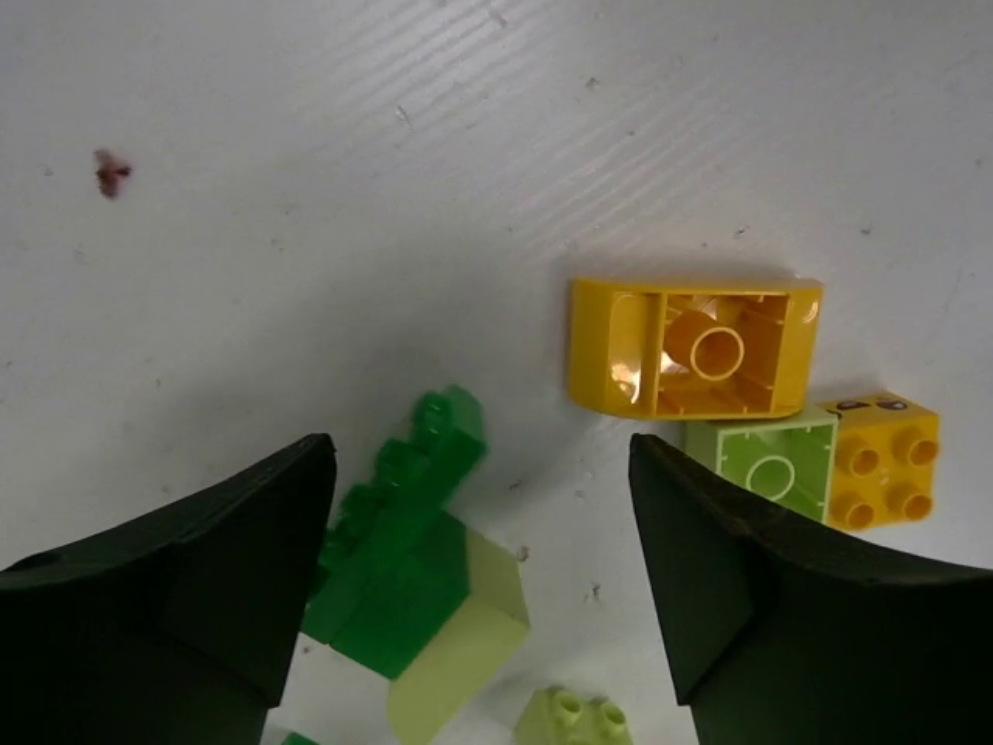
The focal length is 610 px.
Q: To end up at the pale lime brick located at (467, 646), should the upturned orange brick located at (689, 349) be nudged left or right?
A: left
Q: In image coordinates, must the orange studded brick located at (882, 460) move up or down to reach the pale lime brick located at (467, 646)?
A: down
Q: To be placed on the pale lime brick located at (467, 646), does the upturned orange brick located at (689, 349) have to go down or up in the frame?
A: down
Q: State whether the fingertips appear to the right or left of the orange studded brick located at (882, 460) in the image.
A: left
Q: Versus the upturned orange brick located at (689, 349), is the dark green brick located at (396, 542) further right or further left in the image?
A: left
Q: Is the dark green brick located at (396, 542) located up or down from the upturned orange brick located at (689, 349), as seen in the picture?
A: down
